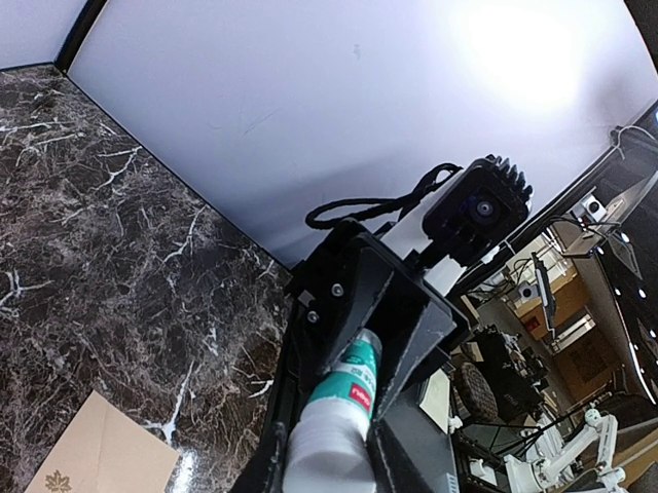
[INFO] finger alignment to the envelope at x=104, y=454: Left: 20.2 centimeters, down: 18.6 centimeters.
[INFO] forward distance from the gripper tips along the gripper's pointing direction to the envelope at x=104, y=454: 8.2 centimeters.
